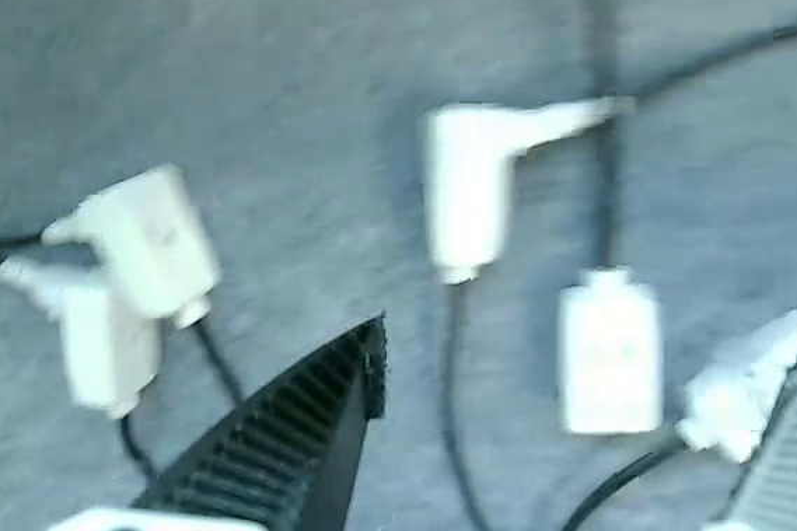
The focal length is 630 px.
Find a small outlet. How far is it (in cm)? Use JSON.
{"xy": [611, 384], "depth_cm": 22.1}
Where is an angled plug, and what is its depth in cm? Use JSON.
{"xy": [471, 182], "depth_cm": 20.4}
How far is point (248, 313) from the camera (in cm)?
25.6
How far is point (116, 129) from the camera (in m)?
0.247
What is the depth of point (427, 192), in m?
0.235
